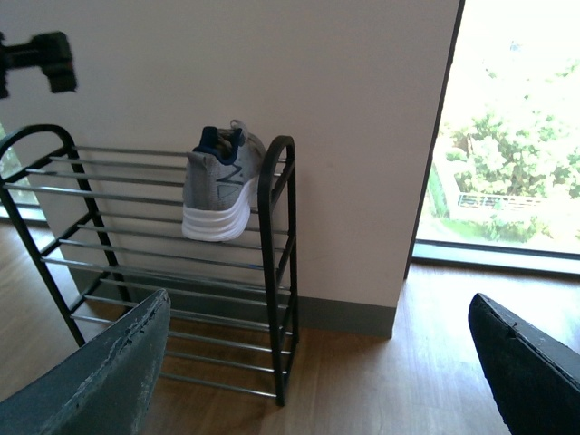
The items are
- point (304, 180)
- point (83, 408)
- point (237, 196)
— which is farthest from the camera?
point (304, 180)

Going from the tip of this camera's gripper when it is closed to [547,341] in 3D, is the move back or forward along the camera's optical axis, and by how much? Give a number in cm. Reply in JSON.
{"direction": "back", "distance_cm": 2.2}

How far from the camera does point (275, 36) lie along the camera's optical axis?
549 mm

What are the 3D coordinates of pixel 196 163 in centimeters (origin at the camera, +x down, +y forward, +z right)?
(-7.8, 48.5, -12.7)

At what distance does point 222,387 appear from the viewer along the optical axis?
0.819m

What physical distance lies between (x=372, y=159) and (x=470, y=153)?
0.606m

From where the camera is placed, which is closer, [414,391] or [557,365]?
[557,365]

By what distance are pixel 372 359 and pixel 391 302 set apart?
167mm

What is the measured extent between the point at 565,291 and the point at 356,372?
0.732 meters

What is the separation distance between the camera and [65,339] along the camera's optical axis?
947 mm

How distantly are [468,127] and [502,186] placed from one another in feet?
0.787

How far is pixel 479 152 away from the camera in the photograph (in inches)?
42.37

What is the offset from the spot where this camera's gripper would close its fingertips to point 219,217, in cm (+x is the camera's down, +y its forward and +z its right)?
(-2.8, 41.0, -10.7)

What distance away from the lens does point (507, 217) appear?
118.5 centimetres

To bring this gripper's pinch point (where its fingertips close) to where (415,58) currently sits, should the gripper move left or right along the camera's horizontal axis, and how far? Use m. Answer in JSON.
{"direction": "right", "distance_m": 0.180}

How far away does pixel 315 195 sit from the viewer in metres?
0.690

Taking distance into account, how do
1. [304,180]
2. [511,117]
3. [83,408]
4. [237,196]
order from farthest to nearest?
[511,117] → [304,180] → [237,196] → [83,408]

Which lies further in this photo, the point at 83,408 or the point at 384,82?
the point at 384,82

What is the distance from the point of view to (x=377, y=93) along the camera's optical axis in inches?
22.63

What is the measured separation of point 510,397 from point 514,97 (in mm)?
1104

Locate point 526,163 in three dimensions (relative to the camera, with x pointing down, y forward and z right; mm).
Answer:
(-174, 1070, 705)

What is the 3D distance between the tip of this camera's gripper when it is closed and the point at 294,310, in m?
0.771

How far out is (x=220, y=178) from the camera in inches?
19.35

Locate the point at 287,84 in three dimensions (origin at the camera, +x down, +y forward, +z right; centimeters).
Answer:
(-22.2, 58.4, -0.4)

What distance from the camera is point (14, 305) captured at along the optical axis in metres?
1.050

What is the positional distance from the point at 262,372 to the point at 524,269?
90.7cm

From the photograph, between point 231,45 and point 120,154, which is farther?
point 120,154
